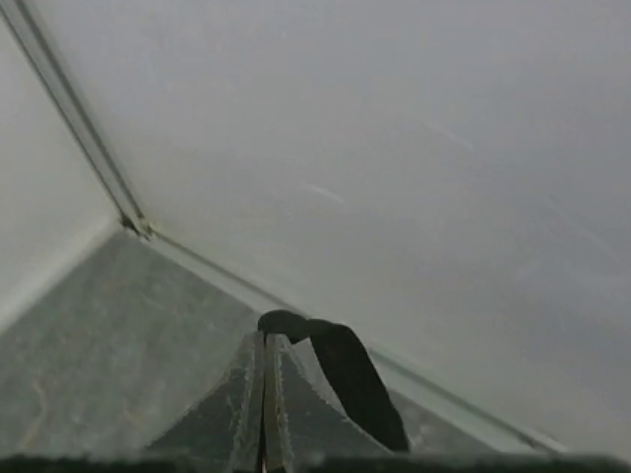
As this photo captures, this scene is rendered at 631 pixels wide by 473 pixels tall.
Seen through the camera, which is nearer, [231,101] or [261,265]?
[231,101]

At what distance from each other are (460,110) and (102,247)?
54.3 cm

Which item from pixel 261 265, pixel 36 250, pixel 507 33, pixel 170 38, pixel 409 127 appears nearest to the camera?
pixel 507 33

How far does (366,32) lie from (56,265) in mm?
551

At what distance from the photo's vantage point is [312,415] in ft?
0.299

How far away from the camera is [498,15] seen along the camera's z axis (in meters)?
0.283

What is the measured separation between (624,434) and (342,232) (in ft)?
0.869

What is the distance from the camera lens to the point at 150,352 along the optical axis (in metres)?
0.610

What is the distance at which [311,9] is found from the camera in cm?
35.4

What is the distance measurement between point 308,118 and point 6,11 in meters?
0.372

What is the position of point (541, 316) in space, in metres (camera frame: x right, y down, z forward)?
(0.156, 0.056, 0.413)

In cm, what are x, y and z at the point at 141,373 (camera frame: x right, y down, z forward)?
(-18.2, 14.3, 59.4)

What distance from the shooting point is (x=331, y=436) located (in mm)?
83

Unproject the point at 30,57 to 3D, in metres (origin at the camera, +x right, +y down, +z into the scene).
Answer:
(-0.308, -0.193, 0.619)

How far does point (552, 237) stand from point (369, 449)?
0.310 meters

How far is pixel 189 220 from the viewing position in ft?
2.293

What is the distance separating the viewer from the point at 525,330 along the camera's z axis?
43.5 cm

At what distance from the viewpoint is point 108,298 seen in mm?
675

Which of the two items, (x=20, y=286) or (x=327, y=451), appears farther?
(x=20, y=286)

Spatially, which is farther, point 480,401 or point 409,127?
point 480,401

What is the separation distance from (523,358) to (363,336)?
0.186 m

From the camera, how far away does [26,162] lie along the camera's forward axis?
662 mm

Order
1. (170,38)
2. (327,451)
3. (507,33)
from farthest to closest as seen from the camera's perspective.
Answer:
(170,38), (507,33), (327,451)
